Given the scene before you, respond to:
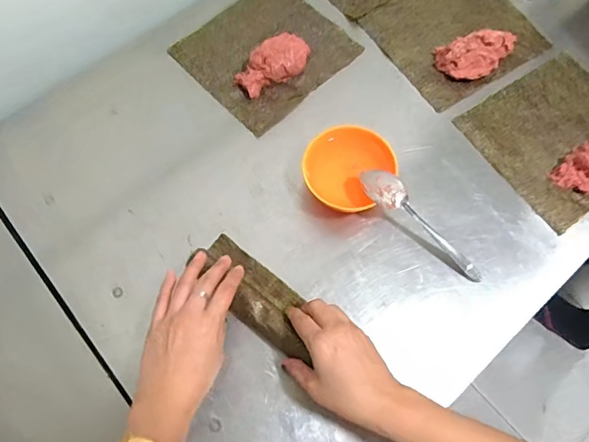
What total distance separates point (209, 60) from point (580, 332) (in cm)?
116.6

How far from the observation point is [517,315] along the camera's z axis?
0.479 m

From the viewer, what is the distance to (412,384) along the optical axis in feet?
1.483

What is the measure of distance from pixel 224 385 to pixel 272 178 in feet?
0.785

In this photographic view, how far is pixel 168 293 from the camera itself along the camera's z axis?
441 millimetres

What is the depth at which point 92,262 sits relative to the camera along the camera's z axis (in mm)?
512

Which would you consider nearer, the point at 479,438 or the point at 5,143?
the point at 479,438

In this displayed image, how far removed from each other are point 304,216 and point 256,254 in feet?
0.239

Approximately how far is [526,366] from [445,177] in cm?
91.2

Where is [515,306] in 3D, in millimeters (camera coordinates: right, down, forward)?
(235, 91, 484)

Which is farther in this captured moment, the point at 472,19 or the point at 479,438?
the point at 472,19

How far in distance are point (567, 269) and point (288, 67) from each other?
40.8 centimetres

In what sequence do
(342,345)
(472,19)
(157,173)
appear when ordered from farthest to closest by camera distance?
(472,19), (157,173), (342,345)

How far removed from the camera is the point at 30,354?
0.479m

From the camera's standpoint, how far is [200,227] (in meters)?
0.532

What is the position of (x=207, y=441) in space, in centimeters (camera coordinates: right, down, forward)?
(-8.5, 21.6, 44.5)

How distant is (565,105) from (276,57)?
0.382m

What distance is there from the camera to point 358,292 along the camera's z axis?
19.90 inches

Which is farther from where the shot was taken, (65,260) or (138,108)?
(138,108)

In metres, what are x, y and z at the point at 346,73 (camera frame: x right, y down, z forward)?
(0.070, -0.200, 0.616)

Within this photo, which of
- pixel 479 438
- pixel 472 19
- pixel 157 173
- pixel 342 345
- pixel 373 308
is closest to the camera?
pixel 479 438

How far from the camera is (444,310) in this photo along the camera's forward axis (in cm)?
49.2

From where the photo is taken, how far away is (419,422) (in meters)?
0.363
